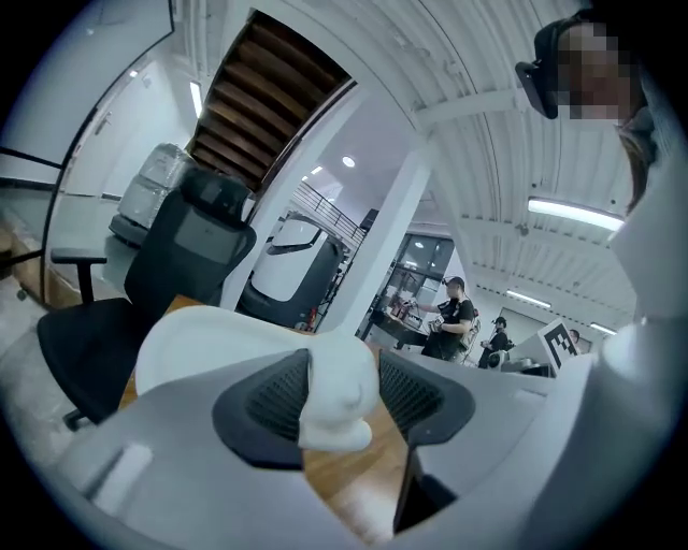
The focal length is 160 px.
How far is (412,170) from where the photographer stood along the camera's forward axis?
4.749ft

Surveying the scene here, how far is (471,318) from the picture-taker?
1.299 metres

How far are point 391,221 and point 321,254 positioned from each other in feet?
2.335

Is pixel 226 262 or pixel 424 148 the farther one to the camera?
pixel 424 148

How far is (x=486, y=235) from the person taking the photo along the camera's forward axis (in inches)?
99.39

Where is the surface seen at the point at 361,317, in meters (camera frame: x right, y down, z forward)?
(0.153, 0.397, 1.405)

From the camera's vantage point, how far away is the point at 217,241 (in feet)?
1.819

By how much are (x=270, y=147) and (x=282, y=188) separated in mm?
1418

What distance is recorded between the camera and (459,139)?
1.293 m

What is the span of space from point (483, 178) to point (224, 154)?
3.557 metres

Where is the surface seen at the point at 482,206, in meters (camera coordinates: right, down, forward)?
(2.155, -1.038, 1.984)

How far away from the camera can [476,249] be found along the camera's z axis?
3.136m

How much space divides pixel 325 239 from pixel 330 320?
762 mm

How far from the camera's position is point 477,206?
2.042m

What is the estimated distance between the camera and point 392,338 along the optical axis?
160.8cm

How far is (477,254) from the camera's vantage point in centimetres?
325.5

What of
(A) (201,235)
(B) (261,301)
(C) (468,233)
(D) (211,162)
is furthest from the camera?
(C) (468,233)

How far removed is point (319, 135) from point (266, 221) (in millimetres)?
803

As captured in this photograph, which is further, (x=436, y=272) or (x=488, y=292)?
(x=436, y=272)

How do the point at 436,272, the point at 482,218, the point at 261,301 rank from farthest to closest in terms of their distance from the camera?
the point at 436,272
the point at 482,218
the point at 261,301

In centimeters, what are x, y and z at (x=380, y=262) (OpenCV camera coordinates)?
(30.5, -8.8, 136.7)

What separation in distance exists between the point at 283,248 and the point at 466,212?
2.937 metres

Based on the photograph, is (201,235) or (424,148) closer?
(201,235)
